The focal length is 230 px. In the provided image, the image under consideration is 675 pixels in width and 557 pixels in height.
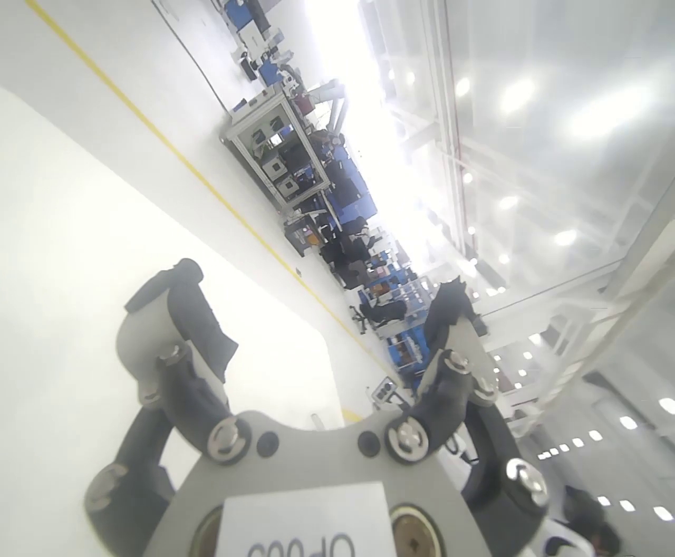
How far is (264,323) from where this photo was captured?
2.100 feet

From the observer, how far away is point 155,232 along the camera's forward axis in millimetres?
444

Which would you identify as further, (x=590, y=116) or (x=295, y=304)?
(x=590, y=116)

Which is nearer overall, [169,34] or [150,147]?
[150,147]

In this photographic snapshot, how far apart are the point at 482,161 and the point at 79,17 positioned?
7.31 metres

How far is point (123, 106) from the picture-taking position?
156.7 centimetres

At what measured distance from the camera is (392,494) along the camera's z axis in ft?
0.17

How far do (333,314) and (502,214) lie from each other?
539.2 cm

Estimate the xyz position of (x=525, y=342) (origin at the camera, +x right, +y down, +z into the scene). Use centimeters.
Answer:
(510.5, 166.2, 598.8)

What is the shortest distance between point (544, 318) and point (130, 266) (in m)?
7.43

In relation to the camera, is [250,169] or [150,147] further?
[250,169]

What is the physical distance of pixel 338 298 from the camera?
4562 mm

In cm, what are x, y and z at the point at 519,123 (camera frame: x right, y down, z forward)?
(401.4, -315.5, 486.1)

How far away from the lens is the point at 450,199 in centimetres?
720.1

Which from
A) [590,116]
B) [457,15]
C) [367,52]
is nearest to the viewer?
[590,116]

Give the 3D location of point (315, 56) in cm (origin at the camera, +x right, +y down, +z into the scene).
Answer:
(-23.6, -536.6, 575.0)

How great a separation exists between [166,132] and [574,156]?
6427 mm

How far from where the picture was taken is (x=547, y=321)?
542.0 centimetres

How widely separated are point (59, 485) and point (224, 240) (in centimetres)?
186.9

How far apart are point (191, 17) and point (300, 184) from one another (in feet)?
11.29

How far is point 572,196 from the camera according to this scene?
463.9cm

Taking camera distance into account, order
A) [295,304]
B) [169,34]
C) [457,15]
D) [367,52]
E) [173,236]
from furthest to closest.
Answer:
[367,52]
[457,15]
[169,34]
[295,304]
[173,236]

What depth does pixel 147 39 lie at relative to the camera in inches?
89.74
